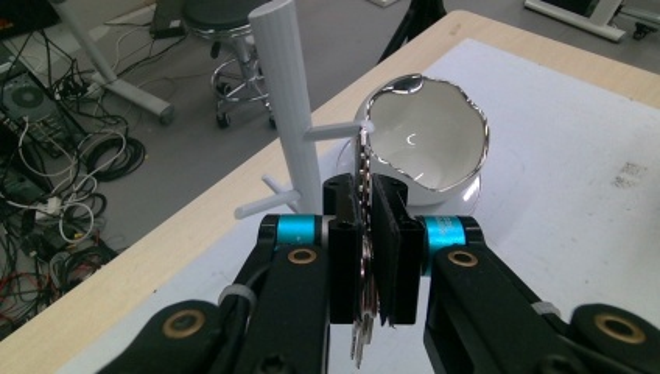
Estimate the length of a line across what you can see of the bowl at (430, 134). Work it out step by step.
Physical span ≈ 12.2 cm
Edges: (377, 90), (469, 183)
Apparent span = √((469 − 377)² + (183 − 90)²) = 131 px
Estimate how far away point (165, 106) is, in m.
1.399
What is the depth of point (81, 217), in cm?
115.9
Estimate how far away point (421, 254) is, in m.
0.079
